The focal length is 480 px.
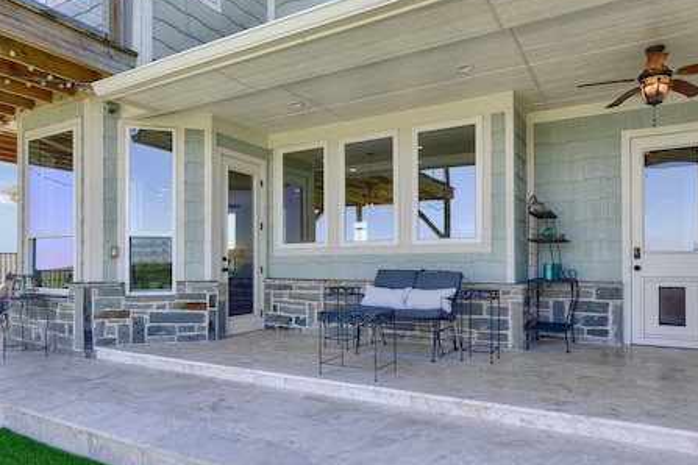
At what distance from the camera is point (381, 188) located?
5898 mm

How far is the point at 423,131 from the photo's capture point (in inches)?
219

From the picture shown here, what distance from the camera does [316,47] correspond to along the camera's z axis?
13.0 ft

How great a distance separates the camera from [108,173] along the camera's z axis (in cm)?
558

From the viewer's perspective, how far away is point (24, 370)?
4705mm

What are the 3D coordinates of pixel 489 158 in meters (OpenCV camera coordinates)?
(1.48, -0.77, 5.09)

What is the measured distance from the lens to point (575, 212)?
5.42m

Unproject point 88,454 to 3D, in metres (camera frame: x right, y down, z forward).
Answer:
(-1.64, 1.41, 3.01)

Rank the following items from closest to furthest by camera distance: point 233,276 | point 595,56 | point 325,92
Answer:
1. point 595,56
2. point 325,92
3. point 233,276

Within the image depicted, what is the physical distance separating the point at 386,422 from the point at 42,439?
237cm

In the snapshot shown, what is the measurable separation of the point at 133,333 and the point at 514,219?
4386 millimetres

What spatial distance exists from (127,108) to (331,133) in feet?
7.78

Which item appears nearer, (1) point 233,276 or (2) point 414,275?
(2) point 414,275

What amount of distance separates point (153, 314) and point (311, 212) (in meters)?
2.29

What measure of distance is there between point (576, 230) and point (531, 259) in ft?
1.93

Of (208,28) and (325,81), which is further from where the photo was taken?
(208,28)

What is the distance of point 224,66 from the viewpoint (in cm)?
440

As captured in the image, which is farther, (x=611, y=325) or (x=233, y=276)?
(x=233, y=276)

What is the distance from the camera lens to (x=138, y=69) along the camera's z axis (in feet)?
15.8

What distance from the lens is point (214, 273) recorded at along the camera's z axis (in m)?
5.82

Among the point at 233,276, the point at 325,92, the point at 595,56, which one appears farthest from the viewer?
the point at 233,276

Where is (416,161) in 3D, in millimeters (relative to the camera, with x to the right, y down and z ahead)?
(784, -814, 5626)

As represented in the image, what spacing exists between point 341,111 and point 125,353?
3556mm
